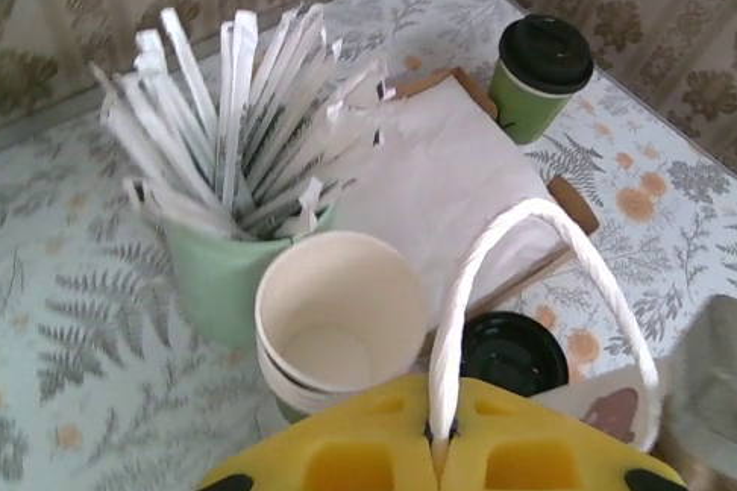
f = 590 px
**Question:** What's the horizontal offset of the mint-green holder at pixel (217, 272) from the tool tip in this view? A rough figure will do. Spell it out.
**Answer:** twelve centimetres to the left

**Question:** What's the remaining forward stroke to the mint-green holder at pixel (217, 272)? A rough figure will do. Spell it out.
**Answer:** twenty-one centimetres

